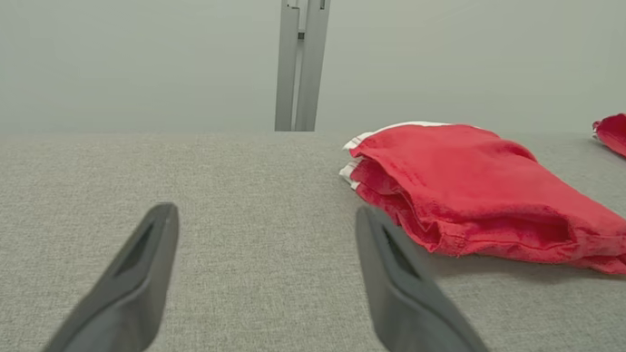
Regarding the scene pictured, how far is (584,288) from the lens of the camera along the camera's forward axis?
0.313 meters

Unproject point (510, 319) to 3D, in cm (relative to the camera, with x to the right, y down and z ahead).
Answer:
(11.8, 8.7, 27.8)

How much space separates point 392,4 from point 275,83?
23.7cm

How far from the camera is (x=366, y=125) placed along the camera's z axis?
2.883ft

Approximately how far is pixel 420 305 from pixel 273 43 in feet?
2.452

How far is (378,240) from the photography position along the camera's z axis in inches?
3.83

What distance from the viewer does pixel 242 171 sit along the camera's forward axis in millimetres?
404

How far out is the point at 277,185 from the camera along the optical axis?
384mm

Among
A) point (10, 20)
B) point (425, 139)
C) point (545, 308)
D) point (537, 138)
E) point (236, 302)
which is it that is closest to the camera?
point (236, 302)

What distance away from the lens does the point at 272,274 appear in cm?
28.4

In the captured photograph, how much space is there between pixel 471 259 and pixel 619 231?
0.094 metres

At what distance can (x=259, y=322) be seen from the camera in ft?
0.818

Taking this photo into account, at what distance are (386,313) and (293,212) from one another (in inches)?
10.42

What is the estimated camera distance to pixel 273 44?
778 millimetres

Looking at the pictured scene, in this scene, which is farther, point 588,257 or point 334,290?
point 588,257

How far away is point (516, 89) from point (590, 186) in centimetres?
51.8

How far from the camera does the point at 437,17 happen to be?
2.674 feet

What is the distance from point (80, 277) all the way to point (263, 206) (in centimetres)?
14.6

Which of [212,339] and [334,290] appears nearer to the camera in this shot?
[212,339]

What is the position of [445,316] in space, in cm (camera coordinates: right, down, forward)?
(2.2, 2.4, 7.8)

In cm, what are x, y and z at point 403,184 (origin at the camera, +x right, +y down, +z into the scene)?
(6.0, 0.6, 30.6)

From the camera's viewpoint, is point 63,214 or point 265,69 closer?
point 63,214

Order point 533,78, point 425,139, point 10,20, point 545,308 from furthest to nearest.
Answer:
1. point 533,78
2. point 10,20
3. point 425,139
4. point 545,308
